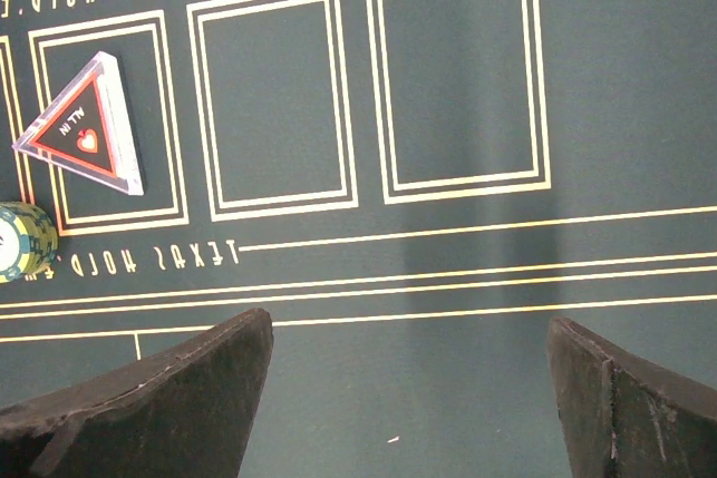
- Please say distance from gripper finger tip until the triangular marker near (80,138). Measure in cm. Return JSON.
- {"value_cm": 21.0}
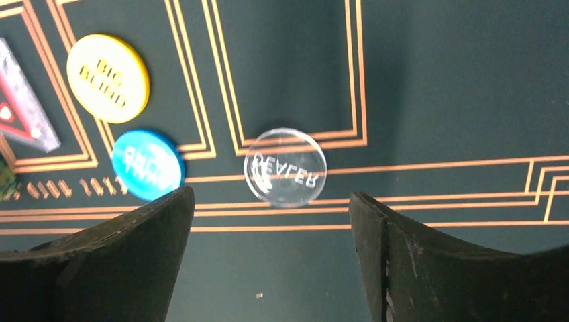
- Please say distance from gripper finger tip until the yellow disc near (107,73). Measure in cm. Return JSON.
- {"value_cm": 12.0}
